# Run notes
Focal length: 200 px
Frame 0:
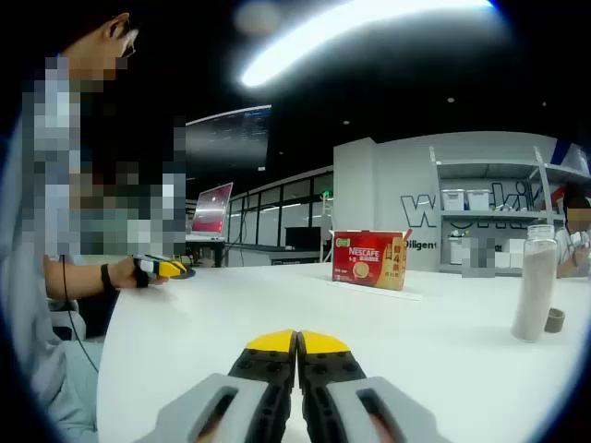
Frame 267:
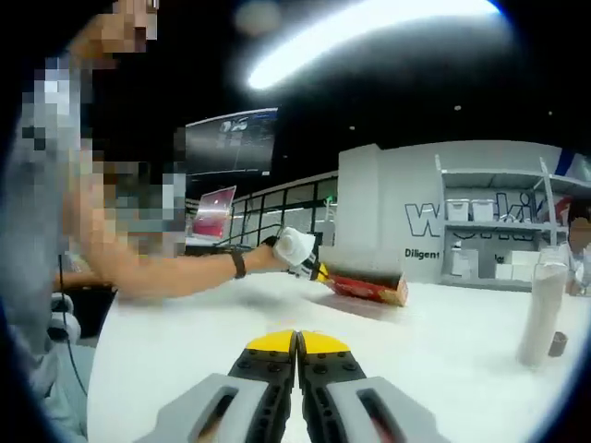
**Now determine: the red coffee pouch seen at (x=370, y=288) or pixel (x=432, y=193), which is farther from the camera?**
Pixel (x=432, y=193)

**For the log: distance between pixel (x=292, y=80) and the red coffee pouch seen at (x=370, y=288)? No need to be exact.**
2267mm

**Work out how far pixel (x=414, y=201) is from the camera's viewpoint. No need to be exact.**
2368mm

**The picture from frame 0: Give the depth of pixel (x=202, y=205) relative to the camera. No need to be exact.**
935mm

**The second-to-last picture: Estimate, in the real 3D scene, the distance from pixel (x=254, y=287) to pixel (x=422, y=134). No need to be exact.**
3105mm

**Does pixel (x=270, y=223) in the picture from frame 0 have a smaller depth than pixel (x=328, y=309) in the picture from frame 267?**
No

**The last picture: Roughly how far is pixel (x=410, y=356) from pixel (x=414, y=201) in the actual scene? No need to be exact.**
2712mm

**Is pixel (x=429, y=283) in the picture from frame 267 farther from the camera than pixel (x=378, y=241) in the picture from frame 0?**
Yes

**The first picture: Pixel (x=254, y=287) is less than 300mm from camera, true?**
No

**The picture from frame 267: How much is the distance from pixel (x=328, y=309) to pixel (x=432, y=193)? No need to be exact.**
2608mm

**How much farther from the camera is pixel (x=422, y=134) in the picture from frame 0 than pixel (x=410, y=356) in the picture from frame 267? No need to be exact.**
1958mm

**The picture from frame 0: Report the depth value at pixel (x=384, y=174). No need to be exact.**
2662mm

